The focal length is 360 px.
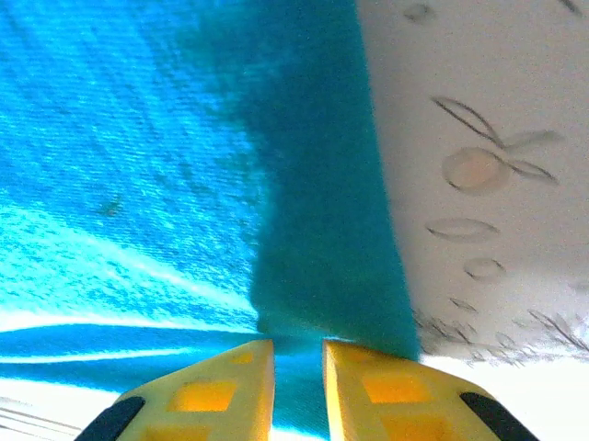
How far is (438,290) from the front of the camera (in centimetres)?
7.6

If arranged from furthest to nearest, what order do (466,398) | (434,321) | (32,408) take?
(32,408) → (434,321) → (466,398)

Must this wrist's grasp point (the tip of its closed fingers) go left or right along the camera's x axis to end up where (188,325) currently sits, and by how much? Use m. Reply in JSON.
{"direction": "left", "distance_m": 0.030}

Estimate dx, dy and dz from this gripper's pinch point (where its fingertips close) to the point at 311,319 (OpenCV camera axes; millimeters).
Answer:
(2, -12, -8)

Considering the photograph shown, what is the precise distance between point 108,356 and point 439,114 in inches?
4.75

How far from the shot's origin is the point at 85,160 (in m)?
0.07

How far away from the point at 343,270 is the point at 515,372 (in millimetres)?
52

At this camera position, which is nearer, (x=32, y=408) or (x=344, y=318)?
(x=344, y=318)

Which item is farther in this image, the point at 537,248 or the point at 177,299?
the point at 177,299

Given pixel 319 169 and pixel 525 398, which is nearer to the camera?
pixel 319 169

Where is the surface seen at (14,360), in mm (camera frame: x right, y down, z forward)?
(-105, 52, 132)

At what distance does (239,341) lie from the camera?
0.10 m

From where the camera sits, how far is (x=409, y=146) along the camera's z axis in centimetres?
5.8

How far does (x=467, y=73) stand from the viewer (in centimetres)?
5.0

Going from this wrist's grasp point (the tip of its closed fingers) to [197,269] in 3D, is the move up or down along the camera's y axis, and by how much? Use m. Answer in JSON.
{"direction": "up", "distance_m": 0.025}

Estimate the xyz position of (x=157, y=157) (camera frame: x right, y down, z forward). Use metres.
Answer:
(-0.025, -0.011, 0.064)

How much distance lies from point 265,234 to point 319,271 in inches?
0.57

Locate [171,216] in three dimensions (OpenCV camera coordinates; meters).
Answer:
(-0.025, -0.001, 0.070)

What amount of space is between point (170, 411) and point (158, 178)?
1.60 inches

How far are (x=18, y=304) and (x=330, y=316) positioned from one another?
9.1 cm

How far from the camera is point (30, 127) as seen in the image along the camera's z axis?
0.06 metres

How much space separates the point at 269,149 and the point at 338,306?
41 mm

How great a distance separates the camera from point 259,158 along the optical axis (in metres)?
0.06

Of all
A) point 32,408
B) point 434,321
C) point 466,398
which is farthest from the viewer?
point 32,408

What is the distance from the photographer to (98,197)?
71 millimetres

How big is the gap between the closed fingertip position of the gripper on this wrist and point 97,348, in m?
0.07

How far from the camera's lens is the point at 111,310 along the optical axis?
0.320 ft
